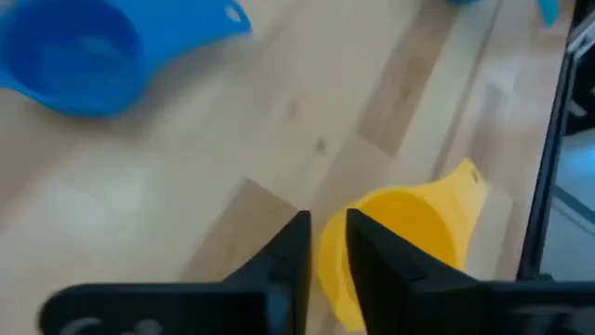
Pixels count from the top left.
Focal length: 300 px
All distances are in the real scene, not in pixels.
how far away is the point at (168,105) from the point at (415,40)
0.221 m
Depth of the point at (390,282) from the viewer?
0.066 m
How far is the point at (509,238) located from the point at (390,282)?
0.252 m
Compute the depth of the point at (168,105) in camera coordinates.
0.187 m
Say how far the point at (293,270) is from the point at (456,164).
0.237 m
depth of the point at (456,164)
0.256 m
